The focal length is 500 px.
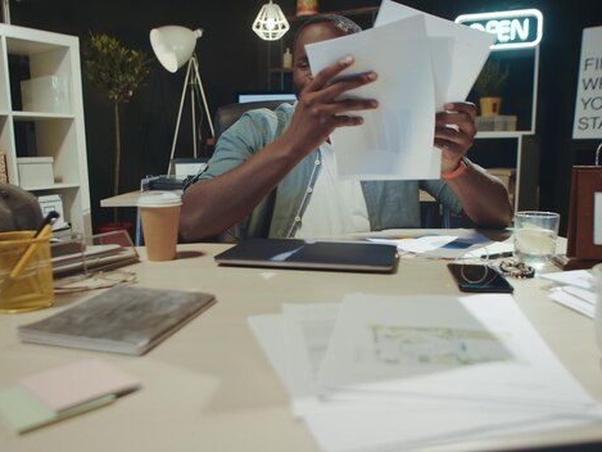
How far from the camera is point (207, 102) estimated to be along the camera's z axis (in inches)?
168

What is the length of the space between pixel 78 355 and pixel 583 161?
12.4 ft

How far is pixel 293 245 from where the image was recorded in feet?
3.53

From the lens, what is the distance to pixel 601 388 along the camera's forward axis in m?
0.48

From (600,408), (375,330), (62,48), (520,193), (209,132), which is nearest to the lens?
(600,408)

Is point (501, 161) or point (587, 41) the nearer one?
point (587, 41)

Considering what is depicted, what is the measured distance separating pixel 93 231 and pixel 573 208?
3026 millimetres

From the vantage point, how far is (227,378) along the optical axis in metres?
0.50

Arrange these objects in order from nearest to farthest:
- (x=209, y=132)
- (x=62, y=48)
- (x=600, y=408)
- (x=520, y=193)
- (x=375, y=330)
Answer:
(x=600, y=408)
(x=375, y=330)
(x=62, y=48)
(x=520, y=193)
(x=209, y=132)

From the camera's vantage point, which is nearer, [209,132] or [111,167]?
[111,167]

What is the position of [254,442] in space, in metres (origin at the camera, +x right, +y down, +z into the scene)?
(-0.04, 0.17, 0.40)

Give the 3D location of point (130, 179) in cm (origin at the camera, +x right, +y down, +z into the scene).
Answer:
(-129, -35, 373)

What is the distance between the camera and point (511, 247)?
1.15 metres

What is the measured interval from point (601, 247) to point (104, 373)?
0.86 m

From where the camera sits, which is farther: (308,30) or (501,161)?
(501,161)

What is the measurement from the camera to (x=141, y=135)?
3.77 meters

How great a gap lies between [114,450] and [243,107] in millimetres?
1768

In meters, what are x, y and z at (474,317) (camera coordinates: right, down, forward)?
(0.22, 0.12, 0.64)

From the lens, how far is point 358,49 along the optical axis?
0.91 m

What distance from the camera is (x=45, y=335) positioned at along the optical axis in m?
0.58

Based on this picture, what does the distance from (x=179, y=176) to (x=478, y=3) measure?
8.94 feet

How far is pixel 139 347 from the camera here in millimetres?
551

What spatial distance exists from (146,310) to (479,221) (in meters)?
1.08
